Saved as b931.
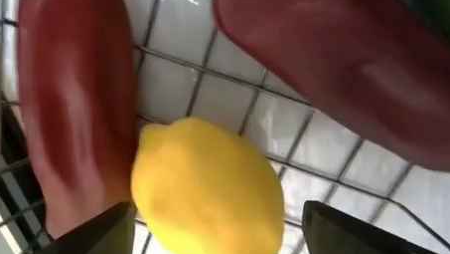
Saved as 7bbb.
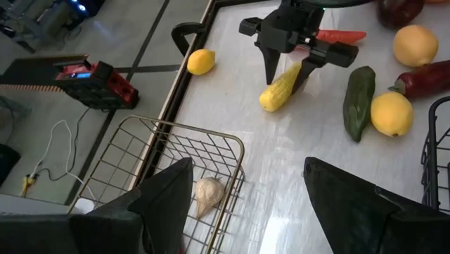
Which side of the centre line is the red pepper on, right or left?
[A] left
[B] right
B
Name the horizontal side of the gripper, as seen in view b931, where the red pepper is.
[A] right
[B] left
B
